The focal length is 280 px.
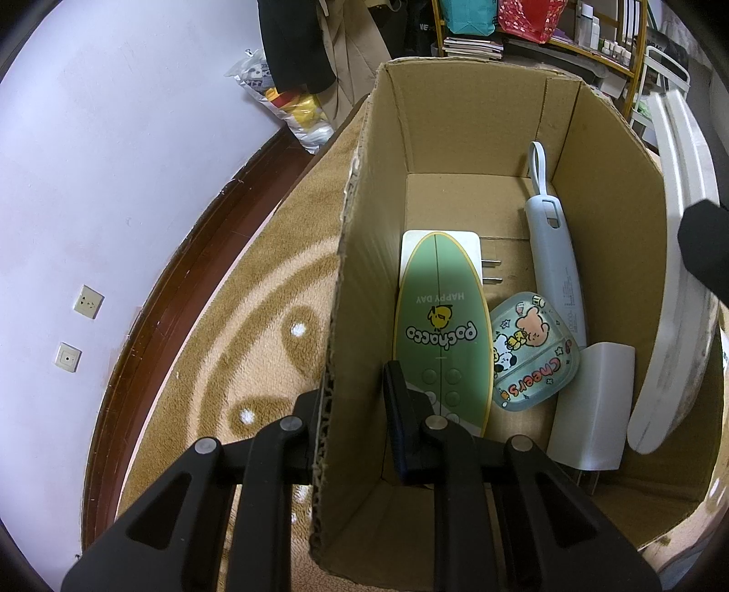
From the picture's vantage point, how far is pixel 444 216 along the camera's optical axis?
20.1 centimetres

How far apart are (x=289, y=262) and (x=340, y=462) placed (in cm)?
18.9

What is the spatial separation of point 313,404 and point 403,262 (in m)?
0.103

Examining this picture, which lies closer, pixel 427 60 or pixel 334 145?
pixel 427 60

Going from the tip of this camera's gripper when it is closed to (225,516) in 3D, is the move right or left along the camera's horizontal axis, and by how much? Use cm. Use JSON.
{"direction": "left", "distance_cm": 3.6}

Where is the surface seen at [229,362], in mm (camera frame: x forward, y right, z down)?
(205, -106, 52)

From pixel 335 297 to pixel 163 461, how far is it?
9.85 inches

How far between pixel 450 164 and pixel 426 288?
12.8 cm

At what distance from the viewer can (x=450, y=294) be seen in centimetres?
14.3

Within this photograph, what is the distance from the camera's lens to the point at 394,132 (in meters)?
0.159

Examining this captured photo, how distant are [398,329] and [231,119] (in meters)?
1.010

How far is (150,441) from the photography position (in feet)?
0.615

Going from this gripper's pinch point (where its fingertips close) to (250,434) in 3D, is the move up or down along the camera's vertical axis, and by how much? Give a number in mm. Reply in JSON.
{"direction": "down", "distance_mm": 64}

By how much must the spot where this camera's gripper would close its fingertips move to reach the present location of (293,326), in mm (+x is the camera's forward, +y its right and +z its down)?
(75, -50, -13)

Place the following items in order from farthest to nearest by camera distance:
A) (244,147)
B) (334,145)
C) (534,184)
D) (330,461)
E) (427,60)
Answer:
(244,147) > (334,145) > (534,184) > (427,60) > (330,461)

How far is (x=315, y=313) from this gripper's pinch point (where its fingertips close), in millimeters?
85

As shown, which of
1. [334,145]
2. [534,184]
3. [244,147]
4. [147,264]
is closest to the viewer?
[534,184]

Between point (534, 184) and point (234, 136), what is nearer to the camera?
point (534, 184)

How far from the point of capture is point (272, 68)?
611 millimetres

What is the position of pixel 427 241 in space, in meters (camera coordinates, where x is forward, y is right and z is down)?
(0.156, 0.038, -0.032)

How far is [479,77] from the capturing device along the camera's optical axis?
129mm

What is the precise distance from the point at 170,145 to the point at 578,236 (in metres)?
0.995

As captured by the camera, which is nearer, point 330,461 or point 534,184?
point 330,461

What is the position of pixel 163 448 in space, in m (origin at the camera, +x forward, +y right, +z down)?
(0.182, -0.181, 0.138)

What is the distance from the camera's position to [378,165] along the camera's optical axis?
4.59 inches

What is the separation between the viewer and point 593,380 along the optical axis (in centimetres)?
9.6

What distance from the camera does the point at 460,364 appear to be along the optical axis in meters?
0.133
